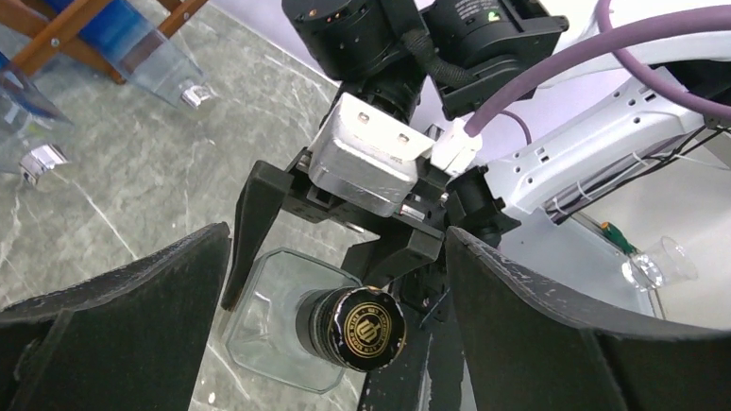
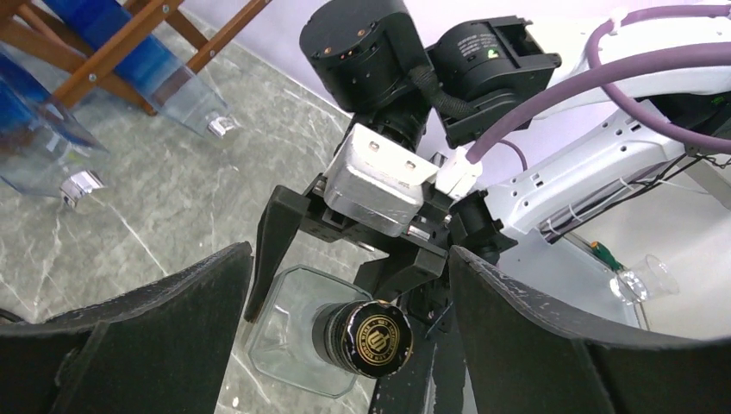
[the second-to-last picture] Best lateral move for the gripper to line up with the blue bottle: left.
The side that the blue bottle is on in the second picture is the left.
